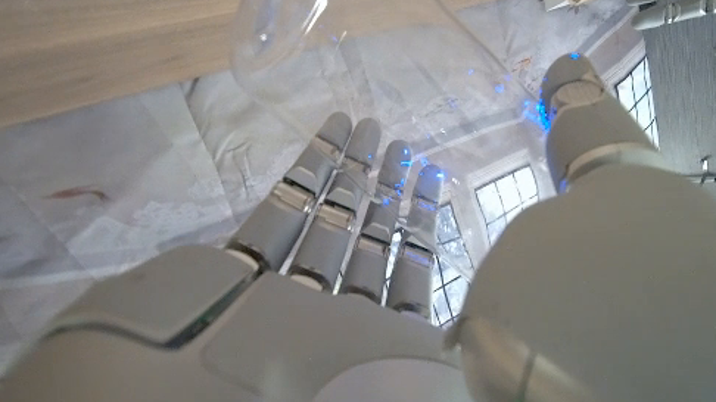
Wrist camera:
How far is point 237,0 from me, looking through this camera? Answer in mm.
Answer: around 308 mm
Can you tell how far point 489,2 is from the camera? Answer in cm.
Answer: around 64.4 cm
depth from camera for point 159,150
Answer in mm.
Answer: around 450 mm
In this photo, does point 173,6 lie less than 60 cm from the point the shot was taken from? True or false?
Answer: true
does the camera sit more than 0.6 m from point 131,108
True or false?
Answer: false
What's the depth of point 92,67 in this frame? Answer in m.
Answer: around 0.334 m
